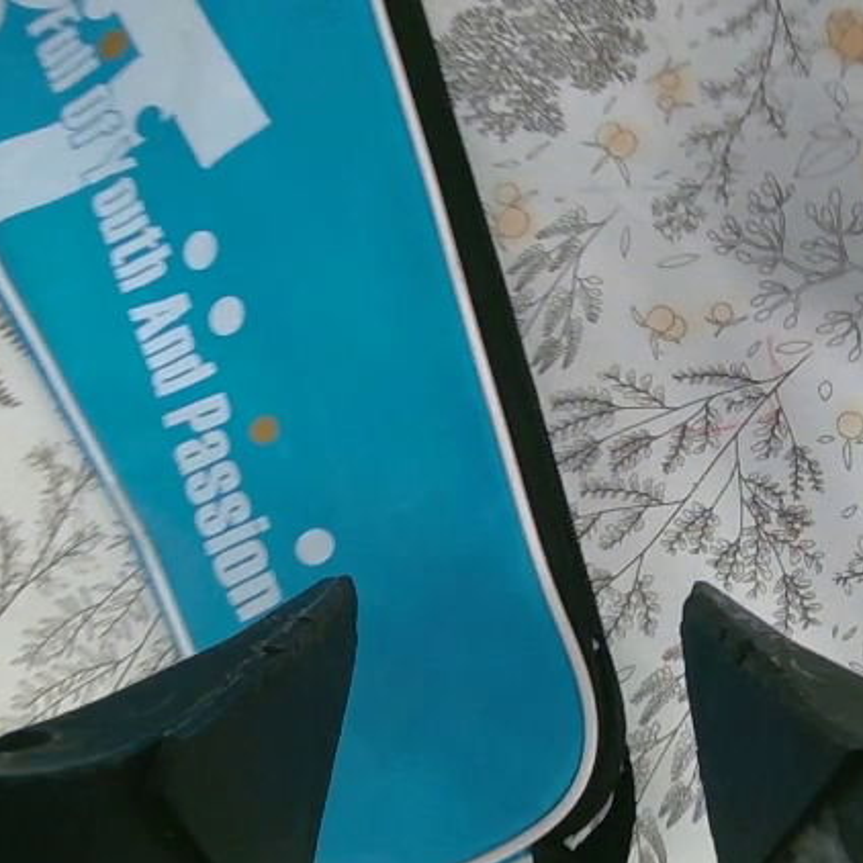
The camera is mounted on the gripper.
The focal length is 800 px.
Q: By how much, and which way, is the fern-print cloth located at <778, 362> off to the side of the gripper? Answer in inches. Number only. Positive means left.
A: -3.3
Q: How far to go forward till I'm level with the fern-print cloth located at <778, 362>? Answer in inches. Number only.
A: 4.7
